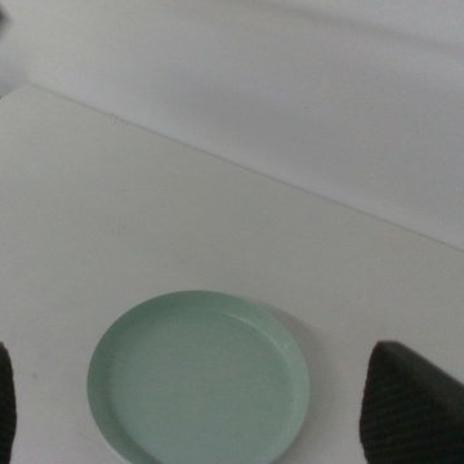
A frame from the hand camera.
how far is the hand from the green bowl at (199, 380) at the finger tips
Around 16.1 inches to the green bowl at (199, 380).
